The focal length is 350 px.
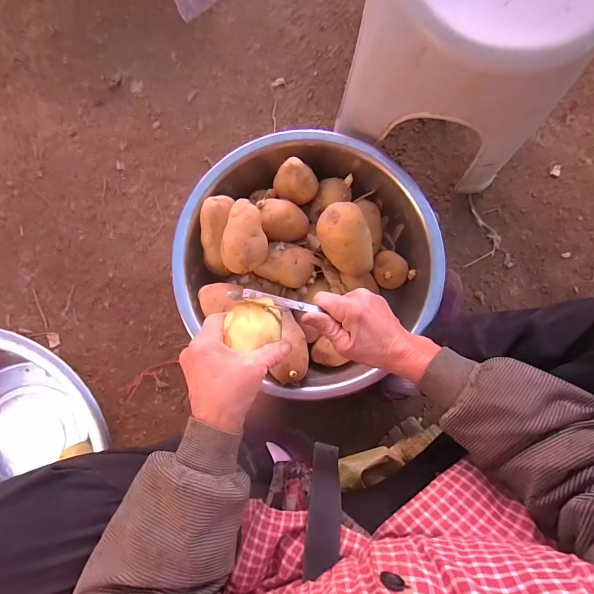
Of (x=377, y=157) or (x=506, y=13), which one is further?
(x=377, y=157)

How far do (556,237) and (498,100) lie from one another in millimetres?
354

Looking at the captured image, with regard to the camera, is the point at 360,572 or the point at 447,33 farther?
the point at 447,33

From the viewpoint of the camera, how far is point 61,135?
0.649 meters

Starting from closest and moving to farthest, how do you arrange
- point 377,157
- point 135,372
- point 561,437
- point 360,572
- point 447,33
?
point 360,572, point 561,437, point 447,33, point 377,157, point 135,372

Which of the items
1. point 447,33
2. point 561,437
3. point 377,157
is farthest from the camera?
point 377,157

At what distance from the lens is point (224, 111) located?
2.074ft

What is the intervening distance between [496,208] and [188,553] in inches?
26.74

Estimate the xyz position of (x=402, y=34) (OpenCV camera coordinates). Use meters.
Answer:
(0.115, -0.285, 0.377)

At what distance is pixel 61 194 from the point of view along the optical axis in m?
0.638

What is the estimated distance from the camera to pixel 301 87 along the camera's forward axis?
639 millimetres

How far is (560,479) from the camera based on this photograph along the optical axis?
0.877ft

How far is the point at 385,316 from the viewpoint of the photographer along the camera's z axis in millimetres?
370

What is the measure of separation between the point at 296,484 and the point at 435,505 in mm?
141

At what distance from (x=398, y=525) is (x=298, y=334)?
0.842ft

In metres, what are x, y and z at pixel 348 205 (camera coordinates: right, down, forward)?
(0.074, -0.131, 0.496)

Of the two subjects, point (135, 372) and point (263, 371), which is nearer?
point (263, 371)

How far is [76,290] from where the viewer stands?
63.8 cm

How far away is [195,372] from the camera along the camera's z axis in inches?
12.32

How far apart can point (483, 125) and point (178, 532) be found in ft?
1.763

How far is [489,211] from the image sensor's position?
63.5cm

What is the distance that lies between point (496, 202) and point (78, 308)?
0.792 m

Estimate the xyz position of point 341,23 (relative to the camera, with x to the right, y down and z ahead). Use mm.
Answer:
(82, -501, 634)
